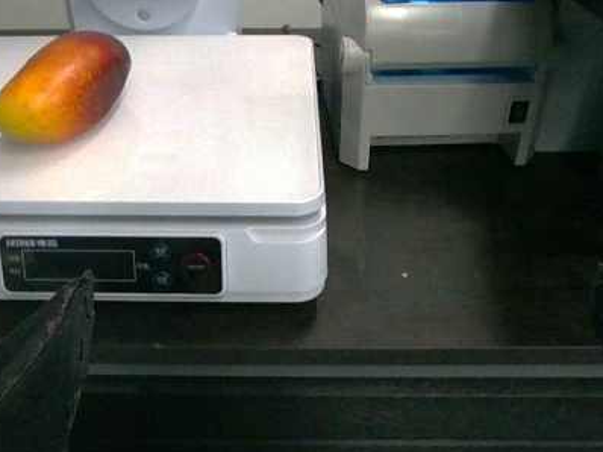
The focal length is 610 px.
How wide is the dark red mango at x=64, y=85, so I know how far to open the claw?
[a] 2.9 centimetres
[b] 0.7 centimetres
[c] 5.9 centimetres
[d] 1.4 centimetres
[c]
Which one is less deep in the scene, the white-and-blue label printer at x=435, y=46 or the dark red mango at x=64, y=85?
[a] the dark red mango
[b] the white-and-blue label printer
[a]
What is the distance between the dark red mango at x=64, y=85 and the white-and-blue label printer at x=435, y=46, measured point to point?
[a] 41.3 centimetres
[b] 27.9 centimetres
[b]
